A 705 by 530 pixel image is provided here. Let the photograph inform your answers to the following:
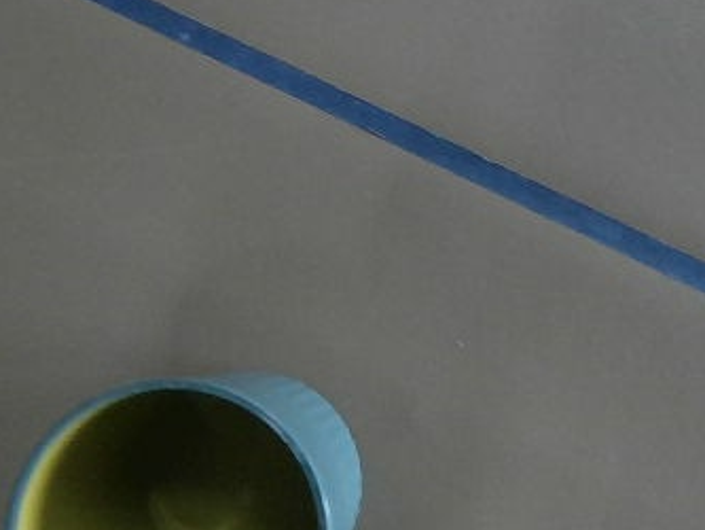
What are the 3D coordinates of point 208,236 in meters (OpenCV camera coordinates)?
(-0.051, -0.010, 0.358)

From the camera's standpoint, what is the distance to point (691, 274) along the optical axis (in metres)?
0.335

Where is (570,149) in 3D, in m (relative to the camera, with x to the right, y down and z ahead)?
(0.078, -0.041, 0.343)

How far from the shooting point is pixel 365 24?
356mm

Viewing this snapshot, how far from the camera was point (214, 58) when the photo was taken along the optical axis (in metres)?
0.362

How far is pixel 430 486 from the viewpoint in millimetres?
342

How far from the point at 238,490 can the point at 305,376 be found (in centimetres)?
4.5

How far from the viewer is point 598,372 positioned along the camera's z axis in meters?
0.337

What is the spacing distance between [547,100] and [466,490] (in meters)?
0.141

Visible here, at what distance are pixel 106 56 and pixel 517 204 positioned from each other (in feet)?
0.518

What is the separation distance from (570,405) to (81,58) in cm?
21.5

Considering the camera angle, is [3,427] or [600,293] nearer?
[600,293]

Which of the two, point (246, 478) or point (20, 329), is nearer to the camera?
point (246, 478)

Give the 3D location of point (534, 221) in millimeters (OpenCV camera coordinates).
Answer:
(65, -15, 343)

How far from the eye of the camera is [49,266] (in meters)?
0.364

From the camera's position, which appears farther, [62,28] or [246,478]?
[62,28]

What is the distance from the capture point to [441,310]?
345mm

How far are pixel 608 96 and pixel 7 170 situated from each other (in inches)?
8.56

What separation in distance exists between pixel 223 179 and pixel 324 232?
1.62 inches

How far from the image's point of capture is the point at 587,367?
33.8 cm

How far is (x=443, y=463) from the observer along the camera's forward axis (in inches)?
13.47
